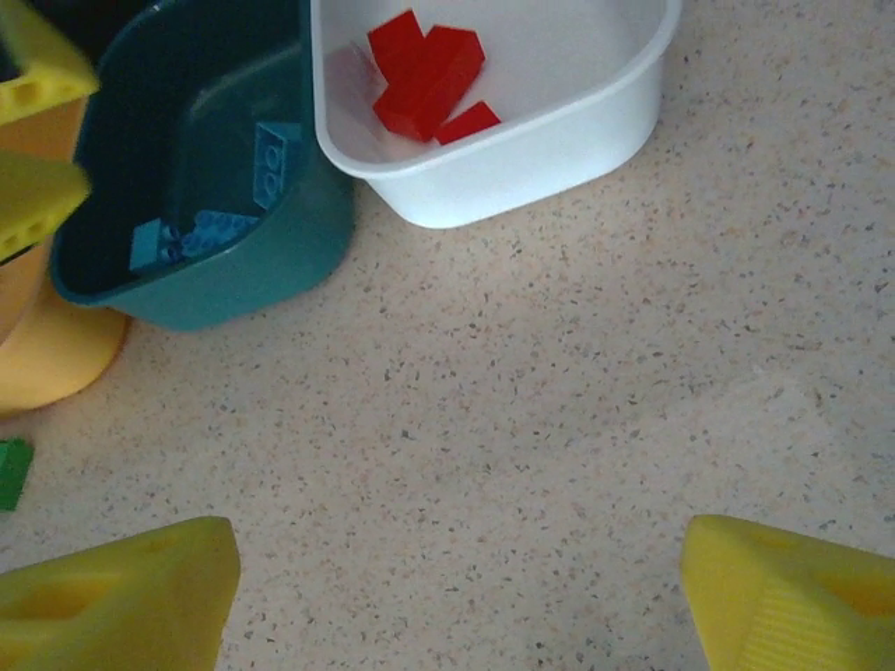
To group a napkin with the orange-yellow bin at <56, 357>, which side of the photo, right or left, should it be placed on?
Left.
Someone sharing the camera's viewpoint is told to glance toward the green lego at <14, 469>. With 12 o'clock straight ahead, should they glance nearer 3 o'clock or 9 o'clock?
9 o'clock.
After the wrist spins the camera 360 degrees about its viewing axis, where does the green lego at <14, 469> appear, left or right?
Left.
